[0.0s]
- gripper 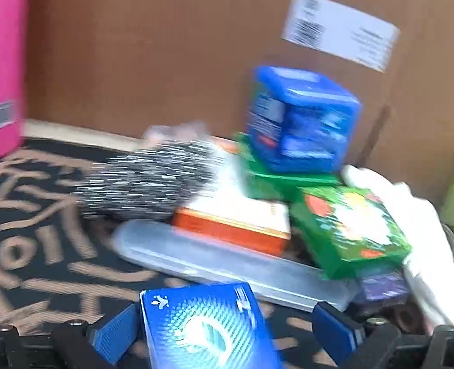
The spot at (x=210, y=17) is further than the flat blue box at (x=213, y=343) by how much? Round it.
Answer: Roughly 0.10 m.
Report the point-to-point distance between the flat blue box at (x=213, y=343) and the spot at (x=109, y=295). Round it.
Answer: Roughly 0.07 m.
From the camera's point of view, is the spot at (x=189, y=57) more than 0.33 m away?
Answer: No.
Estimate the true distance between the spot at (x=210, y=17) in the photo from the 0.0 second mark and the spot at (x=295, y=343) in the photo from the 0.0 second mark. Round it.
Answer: Roughly 0.22 m.
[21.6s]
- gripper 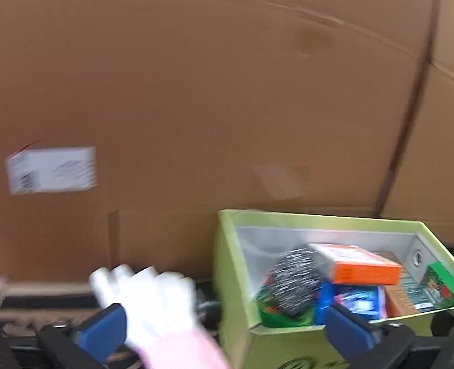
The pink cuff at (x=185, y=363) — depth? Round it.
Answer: Roughly 0.23 m.
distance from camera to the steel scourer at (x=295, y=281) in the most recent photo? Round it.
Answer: Roughly 0.28 m.
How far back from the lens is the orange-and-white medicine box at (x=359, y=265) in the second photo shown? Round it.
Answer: Roughly 0.25 m.
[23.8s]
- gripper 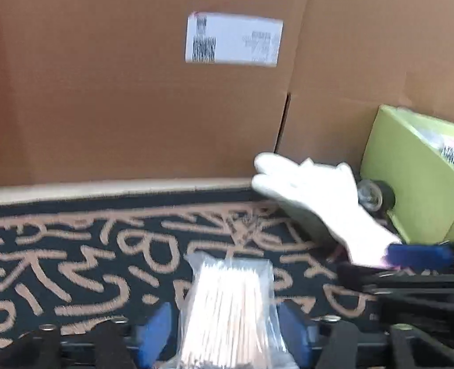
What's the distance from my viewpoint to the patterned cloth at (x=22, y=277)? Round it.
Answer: Roughly 0.18 m.
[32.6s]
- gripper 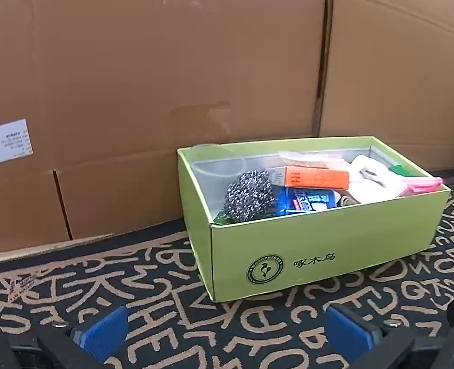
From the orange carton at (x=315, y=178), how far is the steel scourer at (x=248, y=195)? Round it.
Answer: Roughly 0.07 m.
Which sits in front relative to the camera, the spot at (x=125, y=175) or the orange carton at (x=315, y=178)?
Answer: The orange carton at (x=315, y=178).
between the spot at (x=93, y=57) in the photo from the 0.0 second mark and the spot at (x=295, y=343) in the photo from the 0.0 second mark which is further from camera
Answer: The spot at (x=93, y=57) in the photo from the 0.0 second mark.
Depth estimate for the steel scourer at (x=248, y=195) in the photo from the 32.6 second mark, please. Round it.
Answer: Roughly 0.32 m.
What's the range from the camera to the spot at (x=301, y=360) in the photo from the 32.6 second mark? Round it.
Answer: Roughly 0.22 m.
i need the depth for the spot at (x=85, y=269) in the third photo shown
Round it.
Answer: Roughly 0.19 m.
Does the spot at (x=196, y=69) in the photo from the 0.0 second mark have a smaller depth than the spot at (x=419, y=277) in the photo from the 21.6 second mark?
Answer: Yes.
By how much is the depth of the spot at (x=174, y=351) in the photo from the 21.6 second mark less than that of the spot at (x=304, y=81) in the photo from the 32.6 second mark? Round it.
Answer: 0.13 m.
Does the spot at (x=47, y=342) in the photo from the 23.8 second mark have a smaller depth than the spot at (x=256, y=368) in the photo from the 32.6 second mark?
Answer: Yes.
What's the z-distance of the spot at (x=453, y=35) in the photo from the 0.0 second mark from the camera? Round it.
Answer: Roughly 0.20 m.
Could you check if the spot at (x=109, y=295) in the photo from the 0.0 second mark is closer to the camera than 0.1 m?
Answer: No.
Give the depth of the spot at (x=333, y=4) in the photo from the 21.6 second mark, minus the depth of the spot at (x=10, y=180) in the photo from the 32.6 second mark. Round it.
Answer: -0.05 m.
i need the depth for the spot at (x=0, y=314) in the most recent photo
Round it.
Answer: Roughly 0.24 m.
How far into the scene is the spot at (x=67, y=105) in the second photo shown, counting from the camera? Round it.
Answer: Roughly 0.25 m.
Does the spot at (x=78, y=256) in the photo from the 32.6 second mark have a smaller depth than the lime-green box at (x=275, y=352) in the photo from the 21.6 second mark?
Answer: No.
